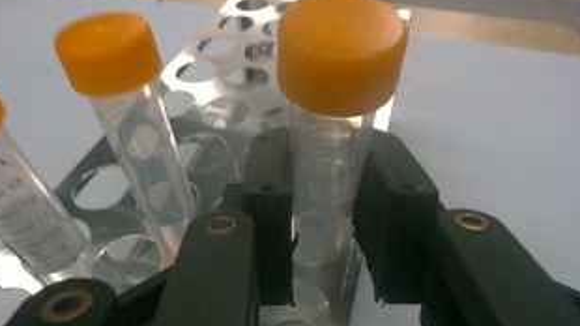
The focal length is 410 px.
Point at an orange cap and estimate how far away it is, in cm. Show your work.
Position in the image: (105, 47)
Opposite edges: (66, 68), (153, 39)
Apparent size = √((153 - 66)² + (68 - 39)²) = 92 px
Physical size ≈ 1.9 cm
Depth = focal length × physical size / apparent size = 410 × 1.9 / 92 = 8.5 cm
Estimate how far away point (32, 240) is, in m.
0.103
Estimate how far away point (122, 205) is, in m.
0.126
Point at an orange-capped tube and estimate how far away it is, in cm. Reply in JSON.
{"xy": [341, 30], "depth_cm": 5.6}
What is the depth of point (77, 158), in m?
0.243
